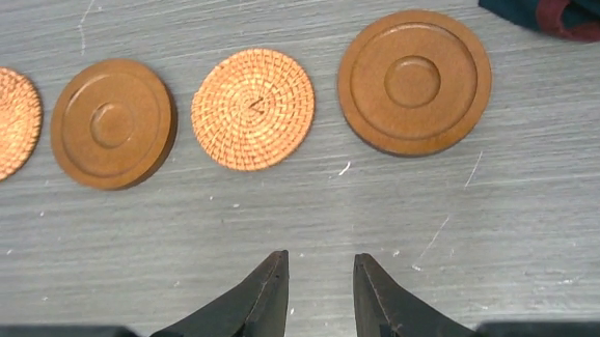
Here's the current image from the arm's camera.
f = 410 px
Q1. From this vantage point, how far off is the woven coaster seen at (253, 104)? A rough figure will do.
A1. 32 cm

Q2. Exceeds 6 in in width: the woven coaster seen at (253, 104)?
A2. nope

